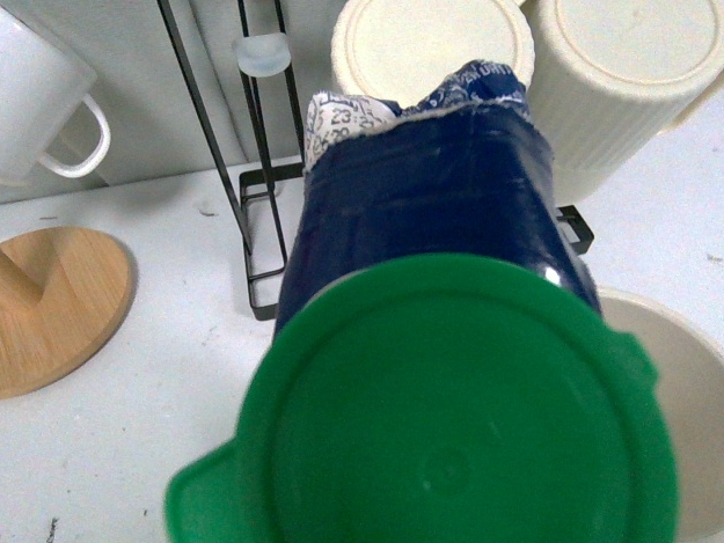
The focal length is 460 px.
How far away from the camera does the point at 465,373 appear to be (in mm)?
62

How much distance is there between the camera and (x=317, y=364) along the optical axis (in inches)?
2.46

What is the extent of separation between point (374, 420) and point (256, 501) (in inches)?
0.74

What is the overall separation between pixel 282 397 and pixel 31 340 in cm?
27.6

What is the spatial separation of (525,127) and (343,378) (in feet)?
0.183

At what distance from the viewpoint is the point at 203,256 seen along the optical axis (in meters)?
0.324

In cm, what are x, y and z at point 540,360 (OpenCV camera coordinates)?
(2.3, 1.2, 6.1)

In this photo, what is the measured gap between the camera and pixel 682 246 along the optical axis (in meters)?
0.316

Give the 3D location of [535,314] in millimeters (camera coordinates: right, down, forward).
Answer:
(23, 6, 60)

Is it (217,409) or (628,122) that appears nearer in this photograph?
(628,122)

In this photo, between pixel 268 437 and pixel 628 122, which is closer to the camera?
pixel 268 437

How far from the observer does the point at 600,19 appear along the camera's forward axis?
0.181m

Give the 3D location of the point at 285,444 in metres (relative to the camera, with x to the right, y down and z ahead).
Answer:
(-0.010, 0.023, 0.062)

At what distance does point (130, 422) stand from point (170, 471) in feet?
0.130

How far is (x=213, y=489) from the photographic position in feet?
0.208

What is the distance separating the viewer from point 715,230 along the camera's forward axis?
324 mm

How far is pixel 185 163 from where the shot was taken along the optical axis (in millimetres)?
363

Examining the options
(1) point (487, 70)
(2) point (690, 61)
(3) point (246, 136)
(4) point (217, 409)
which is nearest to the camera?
(1) point (487, 70)

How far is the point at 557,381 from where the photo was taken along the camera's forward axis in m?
0.060

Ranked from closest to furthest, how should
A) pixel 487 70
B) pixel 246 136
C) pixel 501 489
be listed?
pixel 501 489, pixel 487 70, pixel 246 136

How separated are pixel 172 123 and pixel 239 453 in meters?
0.313

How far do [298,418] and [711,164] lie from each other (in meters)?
0.436

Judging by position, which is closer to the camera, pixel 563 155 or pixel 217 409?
pixel 563 155
